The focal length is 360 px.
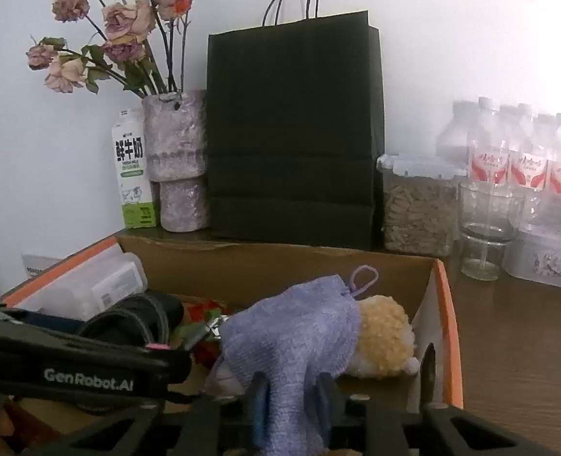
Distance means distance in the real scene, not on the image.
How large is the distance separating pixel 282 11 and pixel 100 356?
60.2 centimetres

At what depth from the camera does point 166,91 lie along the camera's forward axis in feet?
1.815

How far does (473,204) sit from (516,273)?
0.107 m

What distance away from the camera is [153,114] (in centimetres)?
55.1

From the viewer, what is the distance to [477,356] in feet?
0.839

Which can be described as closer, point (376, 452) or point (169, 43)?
point (376, 452)

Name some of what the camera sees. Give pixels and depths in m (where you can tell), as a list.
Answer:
- tan plush toy (383, 338): 0.218 m
- glass (485, 236)
- purple cloth (296, 348)

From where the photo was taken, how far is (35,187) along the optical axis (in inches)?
37.44

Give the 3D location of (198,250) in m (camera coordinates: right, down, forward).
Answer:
(-0.079, 0.020, 0.341)

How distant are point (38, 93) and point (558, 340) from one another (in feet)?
4.086

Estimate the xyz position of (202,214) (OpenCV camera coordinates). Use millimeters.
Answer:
(-135, -25, 619)

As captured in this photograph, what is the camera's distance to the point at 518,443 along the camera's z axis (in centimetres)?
5.5

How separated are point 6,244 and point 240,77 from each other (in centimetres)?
124.9

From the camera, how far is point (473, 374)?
9.23 inches

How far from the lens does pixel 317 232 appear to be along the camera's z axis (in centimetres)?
50.7

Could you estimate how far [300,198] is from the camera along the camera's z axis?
19.89 inches

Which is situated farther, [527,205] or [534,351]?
[527,205]

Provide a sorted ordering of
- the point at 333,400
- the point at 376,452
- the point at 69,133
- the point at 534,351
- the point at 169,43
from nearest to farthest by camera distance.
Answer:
1. the point at 376,452
2. the point at 333,400
3. the point at 534,351
4. the point at 169,43
5. the point at 69,133
